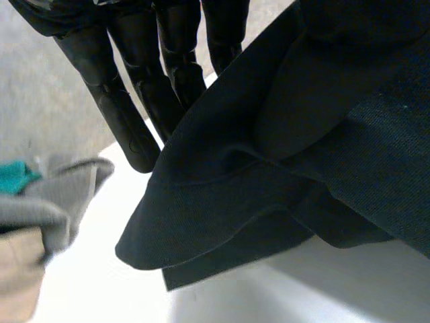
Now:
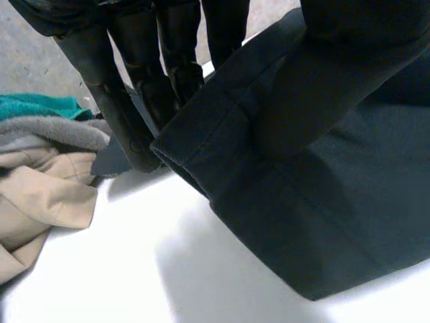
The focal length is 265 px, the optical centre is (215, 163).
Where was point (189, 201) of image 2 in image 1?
[139, 280]
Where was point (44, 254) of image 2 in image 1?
out of view
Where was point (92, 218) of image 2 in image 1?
[36, 308]
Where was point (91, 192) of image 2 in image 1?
[35, 275]
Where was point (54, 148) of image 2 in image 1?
out of view
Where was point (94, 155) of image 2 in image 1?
[38, 230]
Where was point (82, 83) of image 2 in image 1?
[31, 143]
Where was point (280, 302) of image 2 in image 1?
out of view
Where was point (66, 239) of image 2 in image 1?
out of view
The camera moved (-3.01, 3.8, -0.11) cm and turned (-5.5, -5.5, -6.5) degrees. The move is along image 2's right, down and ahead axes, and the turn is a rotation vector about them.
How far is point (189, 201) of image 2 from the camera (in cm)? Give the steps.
Match in image 1: (139, 280)
Lens distortion: small
With the camera's turn undone = (139, 280) rotated by (5.5, 5.5, 6.5) degrees = (157, 241)
Parallax in y = 241 − 201 = 40 px
Pixels from centre = 241 − 163 = 78 px
Depth = (focal length × move down − pixels from centre × move ahead) ÷ parallax = (265 × 3.8 − 78 × (-0.11)) ÷ 40 = (1007 − (-8.58)) ÷ 40 = 1015.58 ÷ 40 = 25.4 cm
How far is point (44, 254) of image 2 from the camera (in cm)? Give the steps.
Match in image 1: out of view, so can't triangulate
Depth by eye ≈ 27.4 cm
